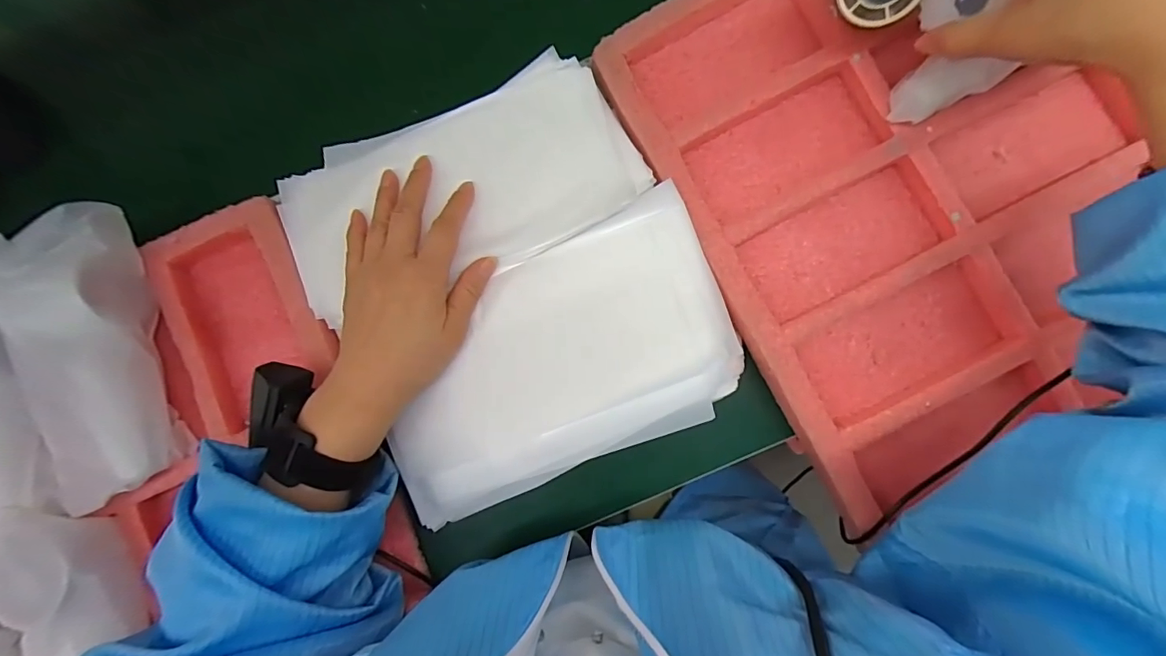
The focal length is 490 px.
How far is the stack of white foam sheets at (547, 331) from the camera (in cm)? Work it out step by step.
Opposite edges: (437, 115), (590, 460)
Actual size ≈ 26.6 cm
Size in pixels = √((590 - 437)² + (460 - 115)²) = 377 px
Distance from the camera = focal length · actual size / size in pixels = 490 · 26.6 / 377 = 34.6 cm
